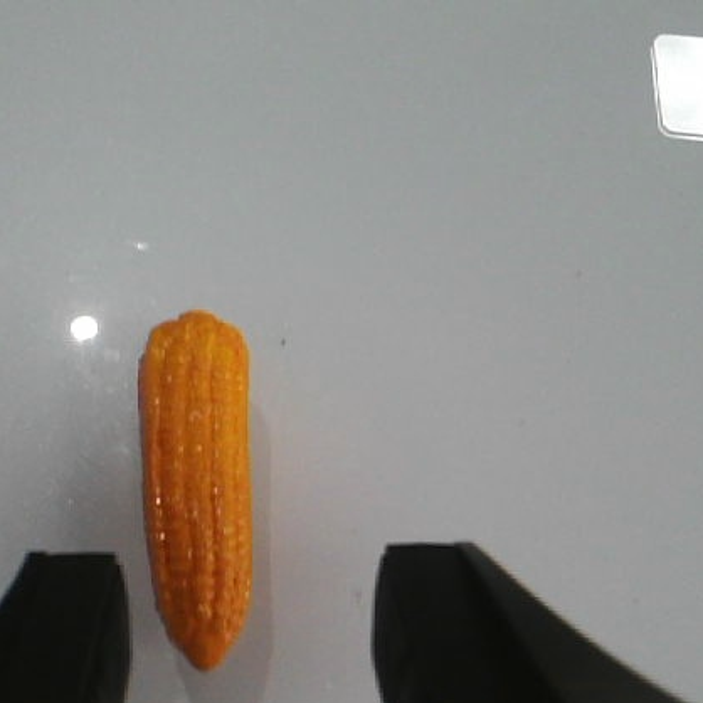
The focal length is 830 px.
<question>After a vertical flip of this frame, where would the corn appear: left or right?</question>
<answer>left</answer>
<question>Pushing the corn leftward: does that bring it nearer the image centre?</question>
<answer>no</answer>
